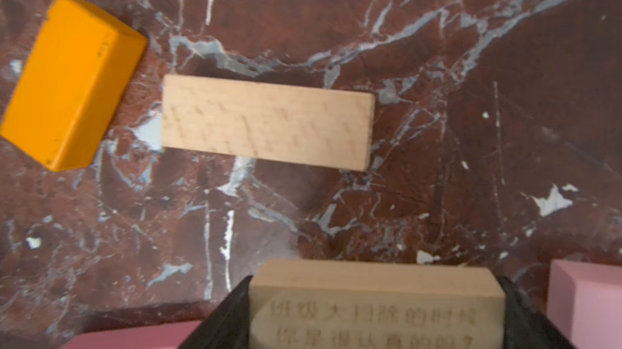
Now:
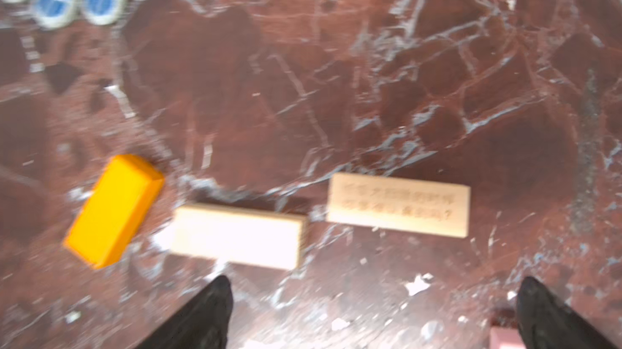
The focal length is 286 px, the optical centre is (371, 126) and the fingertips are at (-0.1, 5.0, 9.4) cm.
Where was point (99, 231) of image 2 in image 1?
[47, 116]
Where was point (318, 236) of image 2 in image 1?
[392, 126]
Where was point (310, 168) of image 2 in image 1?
[378, 20]
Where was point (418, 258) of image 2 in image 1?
[556, 161]
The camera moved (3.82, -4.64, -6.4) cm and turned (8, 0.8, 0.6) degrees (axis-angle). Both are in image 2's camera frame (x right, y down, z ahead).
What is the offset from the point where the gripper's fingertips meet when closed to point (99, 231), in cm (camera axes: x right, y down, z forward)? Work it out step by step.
In image 1: (47, 116)
Lens distortion: small, but non-square pixels can throw off triangulation
Depth by eye ≈ 17.0 cm
Right of the camera ≈ -16.2 cm
Down from the camera ≈ 5.9 cm
Offset = (right, down, depth) − fingertips = (-16.2, 5.9, 17.0) − (-0.1, 5.0, 9.4) = (-16.1, 0.9, 7.6) cm
Is that point where the fingertips would close? no
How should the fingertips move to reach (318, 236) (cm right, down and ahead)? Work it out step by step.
In image 1: (392, 126)
Lens distortion: small
With the camera's turn undone = (392, 126) rotated by (-8, -0.8, -0.6) degrees = (388, 166)
Parallax in x = 388 − 318 = 70 px
Pixels from centre = 388 − 371 = 17 px
Depth = (focal length × move right − pixels from centre × move ahead) ÷ parallax = (286 × 3.82 − 17 × (-6.4)) ÷ 70 = (1092.52 − (-108.8)) ÷ 70 = 1201.32 ÷ 70 = 17.2 cm
Right of the camera ≈ -3.2 cm
Down from the camera ≈ 6.2 cm
Offset = (right, down, depth) − fingertips = (-3.2, 6.2, 17.2) − (-0.1, 5.0, 9.4) = (-3.1, 1.2, 7.8) cm
Is that point where the fingertips would close? no
